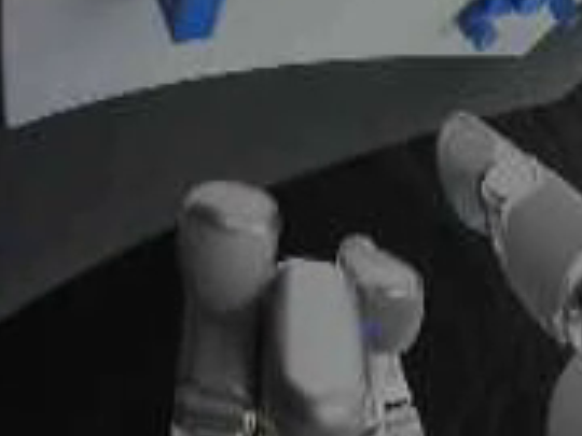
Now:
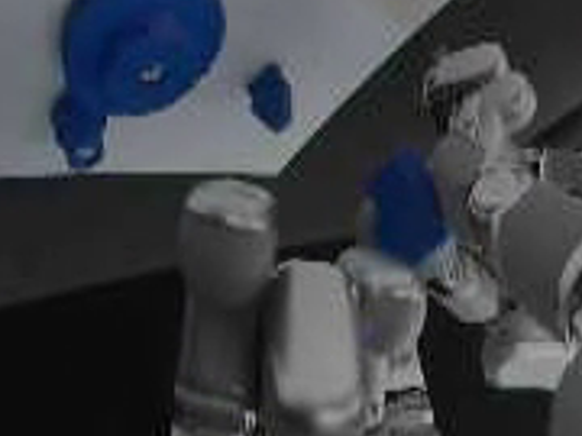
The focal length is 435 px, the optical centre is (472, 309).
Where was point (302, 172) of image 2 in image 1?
[532, 51]
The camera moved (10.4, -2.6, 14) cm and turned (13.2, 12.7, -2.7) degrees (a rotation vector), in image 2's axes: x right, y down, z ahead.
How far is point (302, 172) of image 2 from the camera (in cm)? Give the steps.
Match in image 1: (532, 51)
Lens distortion: too large to triangulate
Depth by eye ~ 31.7 cm
